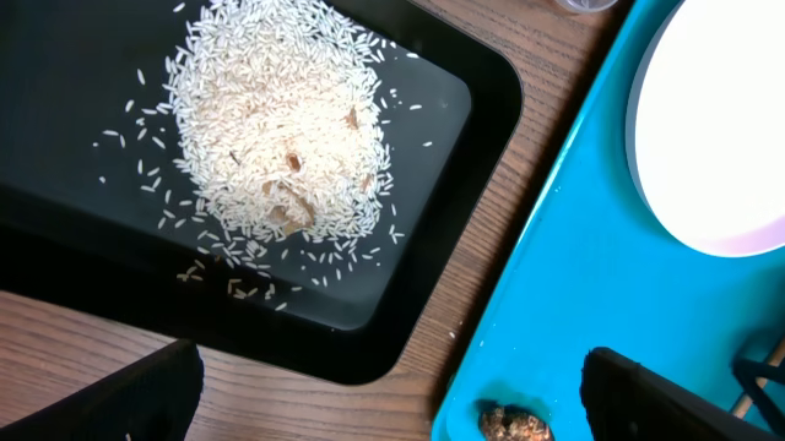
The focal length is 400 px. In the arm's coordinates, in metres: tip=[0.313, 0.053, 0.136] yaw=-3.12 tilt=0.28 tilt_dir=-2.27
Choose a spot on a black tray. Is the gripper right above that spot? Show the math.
Black tray: pixel (93, 262)
Spot straight below the gripper: (347, 220)
Error right in the picture ~ -0.132 m
Error up in the picture ~ -0.017 m
Picture right, in the arm's axes = (cos(yaw), sin(yaw)) = (cos(-3.12), sin(-3.12)) = (-1.000, -0.022)
Picture up, in the arm's axes = (-sin(yaw), cos(yaw)) = (0.022, -1.000)
Move = error right * picture right + error up * picture up = -0.132 * (-1.000, -0.022) + (-0.017) * (0.022, -1.000) = (0.132, 0.020) m
New position = tip + move = (0.313, 0.053) + (0.132, 0.020) = (0.445, 0.073) m
Distance to move = sqrt(0.132**2 + 0.020**2) = 0.134 m
Lined up (within 0.02 m)? 0.134 >= 0.02, so no
